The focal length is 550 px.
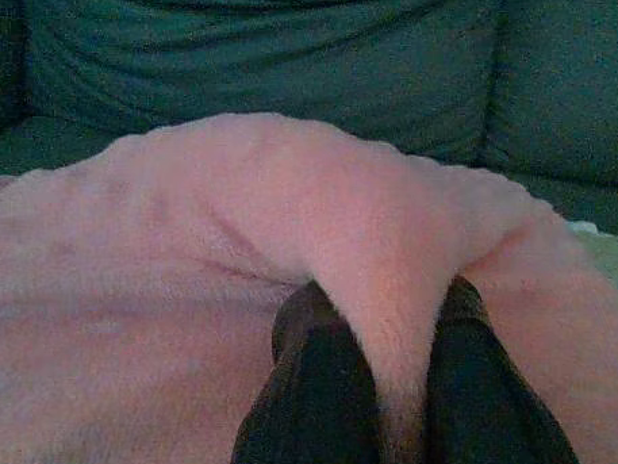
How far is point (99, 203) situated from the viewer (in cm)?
13.7

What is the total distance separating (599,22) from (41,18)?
0.53 m

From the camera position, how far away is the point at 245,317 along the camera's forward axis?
102 mm

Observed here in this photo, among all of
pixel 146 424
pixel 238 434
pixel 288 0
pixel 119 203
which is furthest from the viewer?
pixel 288 0

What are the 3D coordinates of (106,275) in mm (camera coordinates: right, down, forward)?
(-43, 9, 117)

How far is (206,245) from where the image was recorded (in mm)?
112

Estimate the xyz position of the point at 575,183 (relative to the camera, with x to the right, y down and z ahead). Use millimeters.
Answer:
(277, -50, 554)

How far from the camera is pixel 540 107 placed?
21.25 inches

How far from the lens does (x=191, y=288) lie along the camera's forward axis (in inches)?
4.32

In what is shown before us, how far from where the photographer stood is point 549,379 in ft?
0.30

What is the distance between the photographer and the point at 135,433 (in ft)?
0.27

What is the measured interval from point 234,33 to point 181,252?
1.430 ft

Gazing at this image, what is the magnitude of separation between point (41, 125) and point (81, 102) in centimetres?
5.4

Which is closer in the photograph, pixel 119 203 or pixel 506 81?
pixel 119 203

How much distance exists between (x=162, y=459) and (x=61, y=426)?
0.053 feet

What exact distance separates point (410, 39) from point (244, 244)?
0.47 meters

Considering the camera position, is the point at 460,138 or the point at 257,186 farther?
the point at 460,138

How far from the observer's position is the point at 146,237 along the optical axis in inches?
4.79

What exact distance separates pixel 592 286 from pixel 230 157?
85 millimetres

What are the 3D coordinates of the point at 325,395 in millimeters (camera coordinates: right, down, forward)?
(2, 18, 60)

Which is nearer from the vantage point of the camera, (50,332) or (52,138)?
(50,332)

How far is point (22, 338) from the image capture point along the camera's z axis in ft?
0.34

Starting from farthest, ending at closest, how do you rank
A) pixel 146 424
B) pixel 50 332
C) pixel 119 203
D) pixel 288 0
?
pixel 288 0 > pixel 119 203 > pixel 50 332 > pixel 146 424
